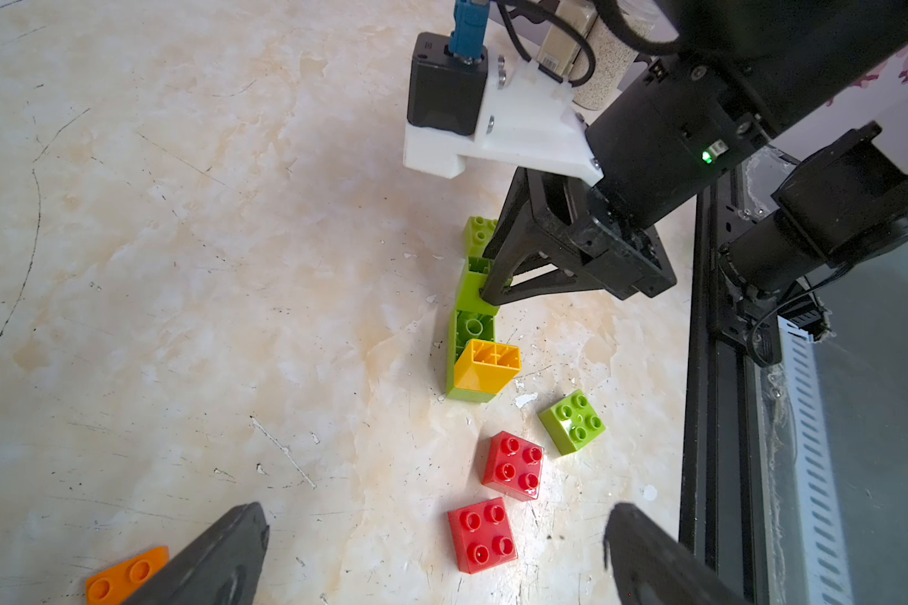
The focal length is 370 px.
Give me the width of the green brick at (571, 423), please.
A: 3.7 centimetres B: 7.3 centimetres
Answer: A: 3.7 centimetres
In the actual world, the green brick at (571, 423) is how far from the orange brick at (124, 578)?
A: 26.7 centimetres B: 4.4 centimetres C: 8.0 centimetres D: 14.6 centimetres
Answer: A: 26.7 centimetres
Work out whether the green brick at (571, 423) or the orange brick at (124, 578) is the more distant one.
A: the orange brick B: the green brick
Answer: B: the green brick
